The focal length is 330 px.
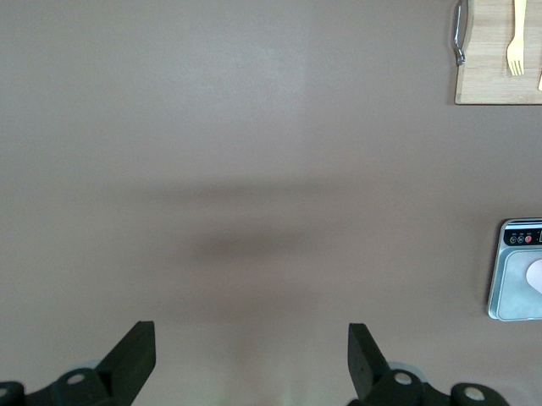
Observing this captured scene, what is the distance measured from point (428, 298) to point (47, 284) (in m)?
0.689

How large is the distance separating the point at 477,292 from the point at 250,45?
60.6cm

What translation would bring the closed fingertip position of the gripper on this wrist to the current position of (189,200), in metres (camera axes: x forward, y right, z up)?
(0.374, -0.128, 0.073)

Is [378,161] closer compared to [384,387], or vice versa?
[384,387]

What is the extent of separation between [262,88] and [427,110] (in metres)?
0.269

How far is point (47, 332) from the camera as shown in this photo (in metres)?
0.580

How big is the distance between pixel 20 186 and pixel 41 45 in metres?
0.215

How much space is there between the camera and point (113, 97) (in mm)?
489

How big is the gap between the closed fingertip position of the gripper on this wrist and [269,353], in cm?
51.3

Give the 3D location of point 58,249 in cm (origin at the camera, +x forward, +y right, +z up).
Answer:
(54.3, -36.0, -7.2)

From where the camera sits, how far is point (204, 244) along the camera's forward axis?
0.560 metres

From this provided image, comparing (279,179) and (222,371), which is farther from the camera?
(222,371)

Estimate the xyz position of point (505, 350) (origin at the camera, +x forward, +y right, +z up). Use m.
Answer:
(0.670, 0.477, -0.297)

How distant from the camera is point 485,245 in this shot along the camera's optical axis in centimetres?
60.4

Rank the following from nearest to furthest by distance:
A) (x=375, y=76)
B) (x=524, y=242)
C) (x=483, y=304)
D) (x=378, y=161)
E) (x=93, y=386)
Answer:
(x=93, y=386) → (x=375, y=76) → (x=378, y=161) → (x=524, y=242) → (x=483, y=304)

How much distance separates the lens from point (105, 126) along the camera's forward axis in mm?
498

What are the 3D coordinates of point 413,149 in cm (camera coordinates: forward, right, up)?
(54.5, 23.4, 9.6)

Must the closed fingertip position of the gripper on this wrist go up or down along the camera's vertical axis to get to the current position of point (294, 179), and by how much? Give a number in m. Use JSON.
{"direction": "up", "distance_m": 0.107}

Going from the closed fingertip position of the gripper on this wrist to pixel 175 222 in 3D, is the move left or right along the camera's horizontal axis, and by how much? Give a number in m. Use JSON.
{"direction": "left", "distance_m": 0.153}

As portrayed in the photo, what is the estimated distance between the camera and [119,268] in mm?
559

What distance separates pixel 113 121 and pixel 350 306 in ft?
1.689

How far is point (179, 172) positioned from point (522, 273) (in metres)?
0.634

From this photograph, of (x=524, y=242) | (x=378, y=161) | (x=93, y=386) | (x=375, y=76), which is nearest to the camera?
(x=93, y=386)

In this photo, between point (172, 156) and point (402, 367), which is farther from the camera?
point (402, 367)

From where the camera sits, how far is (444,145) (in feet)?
1.798

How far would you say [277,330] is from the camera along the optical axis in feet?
2.018

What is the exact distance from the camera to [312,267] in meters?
0.586
